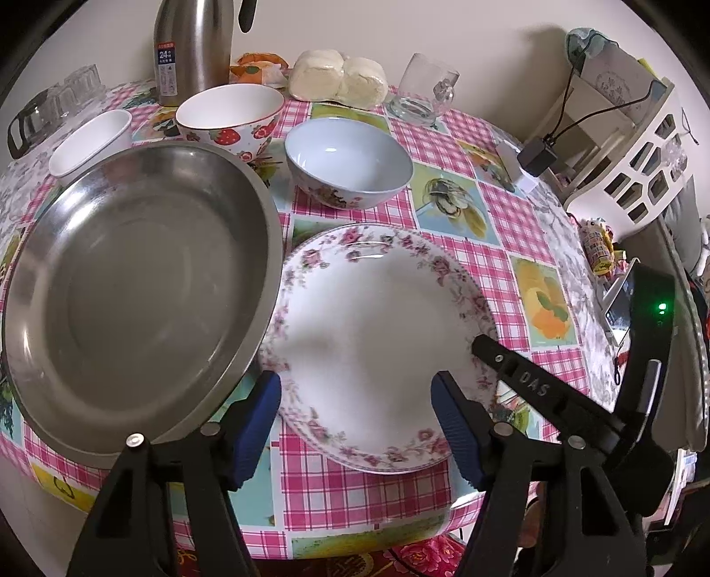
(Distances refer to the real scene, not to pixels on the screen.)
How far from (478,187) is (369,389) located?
31.8cm

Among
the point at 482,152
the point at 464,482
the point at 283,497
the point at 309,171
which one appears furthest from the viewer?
the point at 482,152

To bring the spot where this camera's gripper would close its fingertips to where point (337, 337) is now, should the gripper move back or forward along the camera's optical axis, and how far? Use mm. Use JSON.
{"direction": "forward", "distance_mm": 61}

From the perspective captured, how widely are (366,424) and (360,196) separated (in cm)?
16.2

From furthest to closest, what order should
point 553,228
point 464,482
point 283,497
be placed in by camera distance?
point 553,228, point 464,482, point 283,497

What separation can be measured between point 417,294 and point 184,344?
0.579 feet

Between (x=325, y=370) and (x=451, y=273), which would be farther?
(x=451, y=273)

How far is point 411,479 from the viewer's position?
164mm

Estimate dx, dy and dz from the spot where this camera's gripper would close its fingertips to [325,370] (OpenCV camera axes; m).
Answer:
(-0.019, 0.009, 0.049)

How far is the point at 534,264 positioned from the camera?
302 mm

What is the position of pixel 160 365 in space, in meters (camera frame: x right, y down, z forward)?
(-0.114, 0.036, 0.128)

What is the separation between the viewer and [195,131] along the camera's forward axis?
0.17 meters

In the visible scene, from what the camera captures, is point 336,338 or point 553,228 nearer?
point 336,338

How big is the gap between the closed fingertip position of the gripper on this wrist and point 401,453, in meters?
0.07

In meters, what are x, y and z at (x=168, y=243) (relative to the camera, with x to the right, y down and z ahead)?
(-0.131, -0.044, 0.157)

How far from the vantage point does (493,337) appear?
0.20 metres

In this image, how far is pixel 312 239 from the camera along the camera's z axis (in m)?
0.19

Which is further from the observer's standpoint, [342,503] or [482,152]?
[482,152]

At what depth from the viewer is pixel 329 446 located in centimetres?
14.8

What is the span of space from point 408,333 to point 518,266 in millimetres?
191

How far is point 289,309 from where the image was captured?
0.601 ft

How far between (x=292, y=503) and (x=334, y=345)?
115mm

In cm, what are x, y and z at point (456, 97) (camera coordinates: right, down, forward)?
(24.0, -48.7, 46.7)

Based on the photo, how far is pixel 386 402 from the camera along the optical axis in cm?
18.1

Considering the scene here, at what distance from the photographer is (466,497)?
0.537ft

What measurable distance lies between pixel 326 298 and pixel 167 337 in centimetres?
11.4

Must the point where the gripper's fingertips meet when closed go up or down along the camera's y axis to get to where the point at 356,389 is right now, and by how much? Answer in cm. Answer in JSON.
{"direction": "down", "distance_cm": 2.2}
